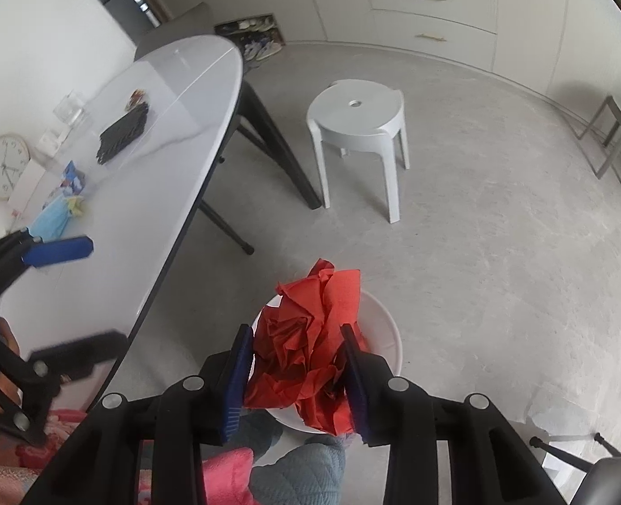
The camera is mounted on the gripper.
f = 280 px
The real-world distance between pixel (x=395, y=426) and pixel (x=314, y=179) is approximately 118.0 cm.
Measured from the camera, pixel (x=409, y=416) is 6.1 cm away.
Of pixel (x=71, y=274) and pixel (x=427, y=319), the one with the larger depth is pixel (x=427, y=319).
